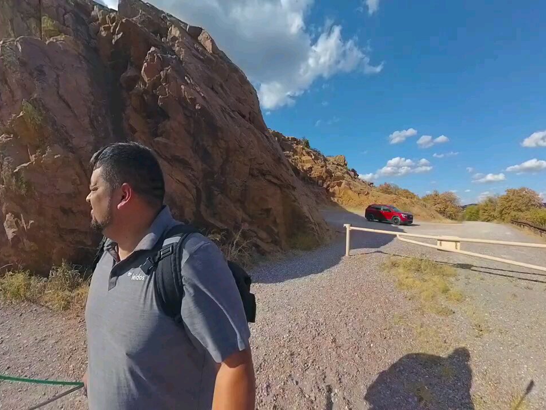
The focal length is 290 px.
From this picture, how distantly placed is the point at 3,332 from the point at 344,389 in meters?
5.15

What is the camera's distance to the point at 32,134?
676cm

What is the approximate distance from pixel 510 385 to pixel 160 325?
169 inches

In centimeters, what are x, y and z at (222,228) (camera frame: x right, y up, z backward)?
(-149, -70, -902)

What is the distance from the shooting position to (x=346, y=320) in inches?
192

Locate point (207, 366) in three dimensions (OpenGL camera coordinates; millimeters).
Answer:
(-292, -738, -1366)

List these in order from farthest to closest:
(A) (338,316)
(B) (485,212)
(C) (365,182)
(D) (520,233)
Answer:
1. (C) (365,182)
2. (B) (485,212)
3. (D) (520,233)
4. (A) (338,316)

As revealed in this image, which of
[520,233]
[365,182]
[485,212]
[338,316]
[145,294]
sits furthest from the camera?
[365,182]

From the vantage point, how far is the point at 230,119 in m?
10.1

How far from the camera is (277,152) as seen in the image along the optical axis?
11.6 meters

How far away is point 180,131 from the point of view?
29.4ft

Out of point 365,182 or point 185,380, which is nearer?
point 185,380

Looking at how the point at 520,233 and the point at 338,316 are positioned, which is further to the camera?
the point at 520,233

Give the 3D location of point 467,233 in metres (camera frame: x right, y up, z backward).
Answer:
(9.65, -1.43, -13.83)

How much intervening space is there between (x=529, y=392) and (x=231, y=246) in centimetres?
692

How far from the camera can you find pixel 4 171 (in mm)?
6529

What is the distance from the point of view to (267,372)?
12.3 ft

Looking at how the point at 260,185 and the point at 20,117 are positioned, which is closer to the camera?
the point at 20,117

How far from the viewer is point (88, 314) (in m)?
1.58

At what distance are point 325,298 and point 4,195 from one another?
23.1ft

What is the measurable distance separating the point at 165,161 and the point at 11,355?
5.47 m

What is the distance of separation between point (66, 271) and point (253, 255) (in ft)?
14.5

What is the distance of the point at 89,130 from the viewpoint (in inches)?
295
